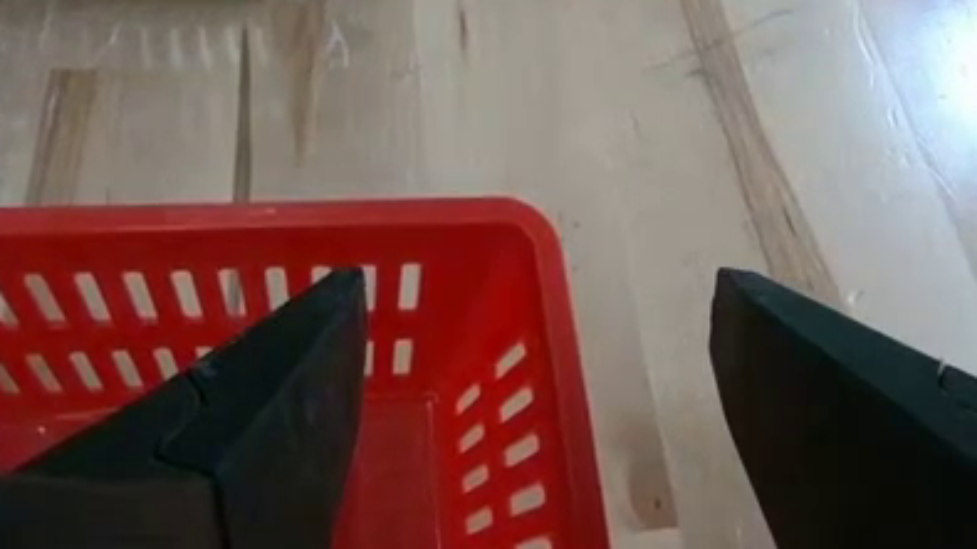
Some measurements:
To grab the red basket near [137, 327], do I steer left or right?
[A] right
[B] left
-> B
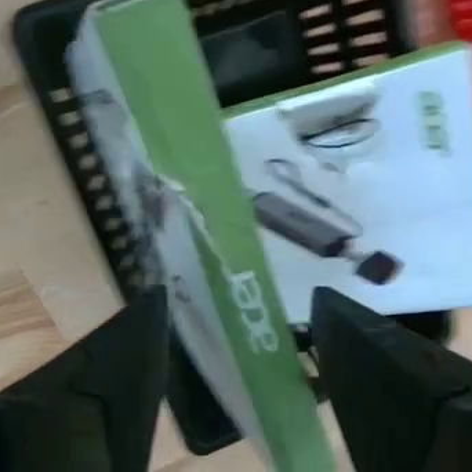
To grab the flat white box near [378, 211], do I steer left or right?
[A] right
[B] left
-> A
